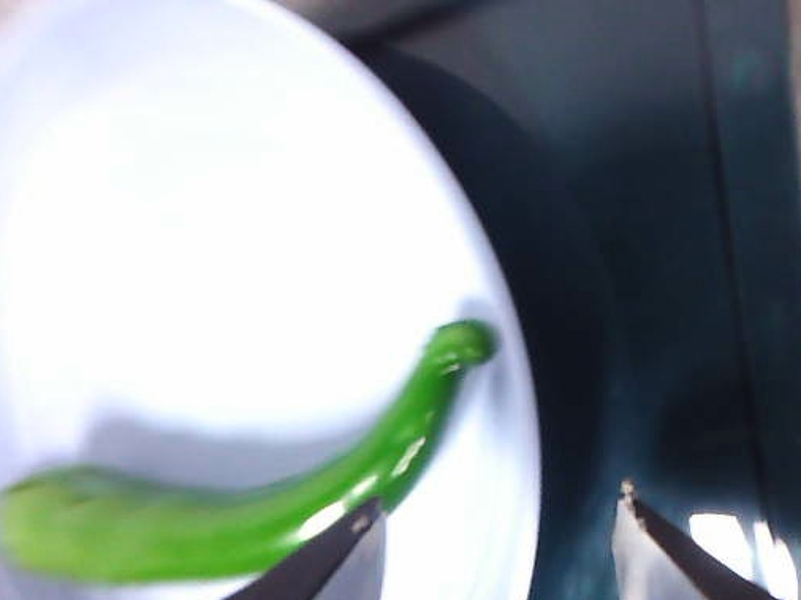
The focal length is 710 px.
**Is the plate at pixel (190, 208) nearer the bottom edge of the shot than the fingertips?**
No

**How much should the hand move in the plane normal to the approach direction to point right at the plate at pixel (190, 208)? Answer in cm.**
8.2 cm to the left, 4.6 cm up

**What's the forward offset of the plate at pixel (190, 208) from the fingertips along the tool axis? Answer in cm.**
Roughly 7.7 cm

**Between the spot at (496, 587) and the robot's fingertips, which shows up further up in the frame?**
The robot's fingertips

